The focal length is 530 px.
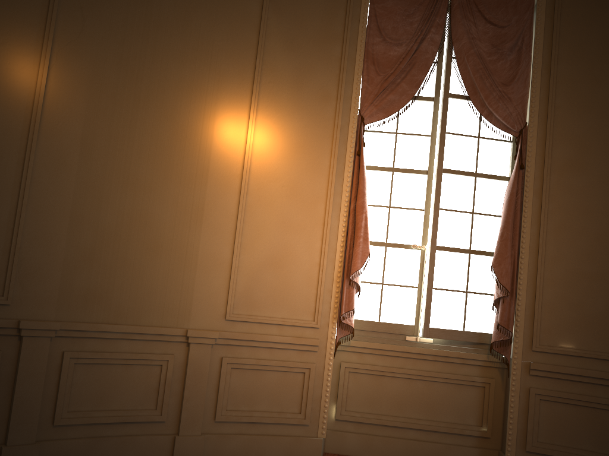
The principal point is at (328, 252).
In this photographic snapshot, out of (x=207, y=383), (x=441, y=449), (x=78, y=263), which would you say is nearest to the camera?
(x=78, y=263)

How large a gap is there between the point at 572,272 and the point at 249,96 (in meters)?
2.69

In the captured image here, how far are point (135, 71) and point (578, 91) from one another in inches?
125

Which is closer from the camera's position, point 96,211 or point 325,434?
point 96,211

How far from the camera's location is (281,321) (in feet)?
12.7

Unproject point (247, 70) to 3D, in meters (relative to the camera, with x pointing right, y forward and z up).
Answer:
(-0.61, 3.91, 1.35)

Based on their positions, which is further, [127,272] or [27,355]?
[127,272]

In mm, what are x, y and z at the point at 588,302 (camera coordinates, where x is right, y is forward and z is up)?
(1843, 3744, -357)

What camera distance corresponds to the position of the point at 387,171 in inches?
170

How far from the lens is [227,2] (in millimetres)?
3871

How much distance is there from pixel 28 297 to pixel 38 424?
77 cm

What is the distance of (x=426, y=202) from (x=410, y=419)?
1.72m

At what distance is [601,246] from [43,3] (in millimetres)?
3977

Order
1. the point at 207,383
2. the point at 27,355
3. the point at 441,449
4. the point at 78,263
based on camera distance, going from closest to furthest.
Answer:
the point at 27,355, the point at 78,263, the point at 207,383, the point at 441,449

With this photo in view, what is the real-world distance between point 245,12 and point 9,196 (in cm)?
210

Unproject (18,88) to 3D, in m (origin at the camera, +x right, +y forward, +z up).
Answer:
(-1.81, 3.08, 0.96)

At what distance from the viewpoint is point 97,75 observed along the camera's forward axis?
3376mm

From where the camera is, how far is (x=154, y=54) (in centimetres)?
360

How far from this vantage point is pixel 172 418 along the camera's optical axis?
3593mm

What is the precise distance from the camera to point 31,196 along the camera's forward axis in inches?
123

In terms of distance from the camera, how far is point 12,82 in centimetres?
305

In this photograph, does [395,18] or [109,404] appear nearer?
[109,404]

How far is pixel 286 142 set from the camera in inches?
157
